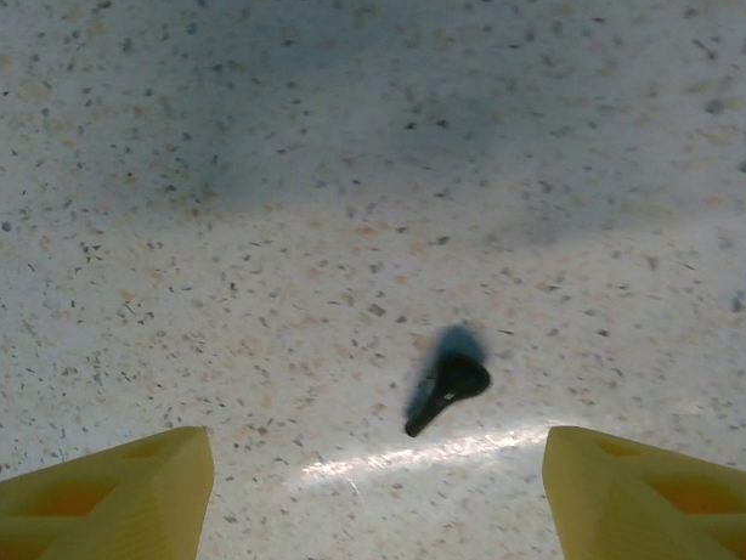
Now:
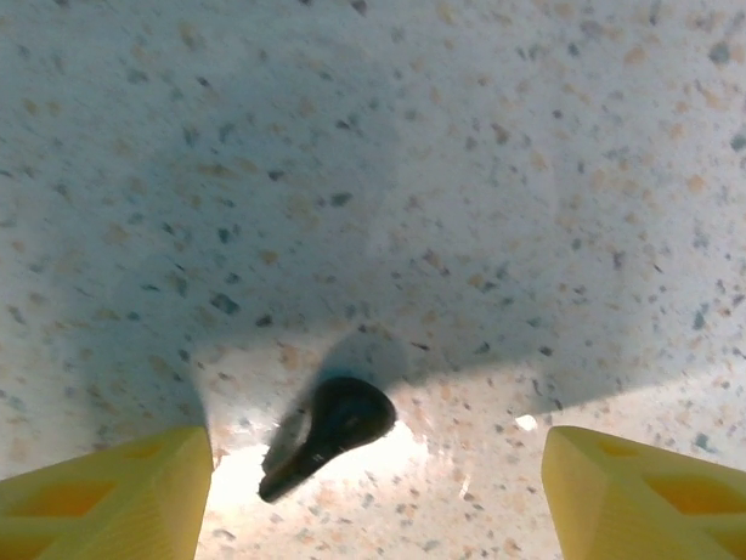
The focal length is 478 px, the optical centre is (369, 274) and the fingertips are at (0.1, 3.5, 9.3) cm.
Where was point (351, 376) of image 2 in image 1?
[460, 353]
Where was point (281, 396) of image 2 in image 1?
[415, 367]
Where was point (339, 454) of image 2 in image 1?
[455, 403]
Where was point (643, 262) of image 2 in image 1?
[675, 264]
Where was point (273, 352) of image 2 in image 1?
[408, 339]
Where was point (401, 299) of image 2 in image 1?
[489, 301]
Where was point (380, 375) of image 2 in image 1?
[480, 352]
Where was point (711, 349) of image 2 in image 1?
out of view
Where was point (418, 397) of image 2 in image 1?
[508, 367]
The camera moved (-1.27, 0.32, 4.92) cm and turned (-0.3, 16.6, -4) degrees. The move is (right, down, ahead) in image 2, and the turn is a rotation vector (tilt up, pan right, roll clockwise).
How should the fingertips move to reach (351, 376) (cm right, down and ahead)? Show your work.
Same point in image 1: (460, 353)
Lens distortion: small
Corrected for the turn = (460, 353) rotated by (0.3, -16.6, 4) degrees = (315, 351)
Disparity in x = 315 − 351 = -36 px
Pixels from centre = 315 − 369 = -54 px
Depth = (focal length × move right − pixels from centre × move ahead) / disparity = (478 × (-1.27) − (-54) × 4.92) / (-36) = (-607.06 − (-265.68)) / (-36) = -341.38 / (-36) = 9.5 cm
Right of the camera = (x − centre x) × depth / focal length = (351 − 369) × 9.5 / 478 = -0.4 cm
Down from the camera = (y − centre y) × depth / focal length = (376 − 274) × 9.5 / 478 = 2.0 cm
From the fingertips = (right, down, depth) − fingertips = (-0.4, 2.0, 9.5) − (0.1, 3.5, 9.3) = (-0.5, -1.5, 0.2) cm
Between the fingers? maybe
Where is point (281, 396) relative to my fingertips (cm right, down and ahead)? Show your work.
Same point in image 1: (415, 367)
Lens distortion: small
Corrected for the turn = (415, 367) rotated by (0.3, -16.6, 4) degrees = (269, 364)
Disparity in y = 364 − 396 = -32 px
Pixels from centre = 364 − 274 = 90 px
Depth = (focal length × move down − pixels from centre × move ahead) / disparity = (478 × 0.32 − 90 × 4.92) / (-32) = (152.96 − 442.8) / (-32) = -289.84 / (-32) = 9.1 cm
Right of the camera = (x − centre x) × depth / focal length = (281 − 369) × 9.1 / 478 = -1.7 cm
Down from the camera = (y − centre y) × depth / focal length = (396 − 274) × 9.1 / 478 = 2.3 cm
From the fingertips = (right, down, depth) − fingertips = (-1.7, 2.3, 9.1) − (0.1, 3.5, 9.3) = (-1.8, -1.2, -0.2) cm
Between the fingers? maybe
